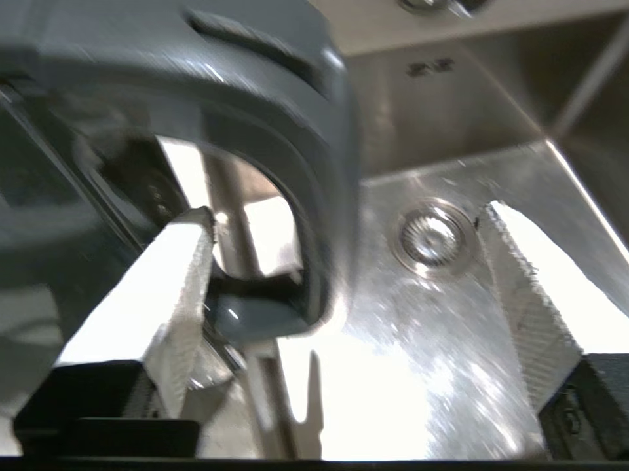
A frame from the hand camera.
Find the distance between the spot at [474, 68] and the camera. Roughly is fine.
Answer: About 48 cm.
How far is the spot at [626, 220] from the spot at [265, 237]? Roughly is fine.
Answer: Best guess: 46 cm.
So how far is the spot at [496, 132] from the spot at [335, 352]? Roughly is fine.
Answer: roughly 37 cm
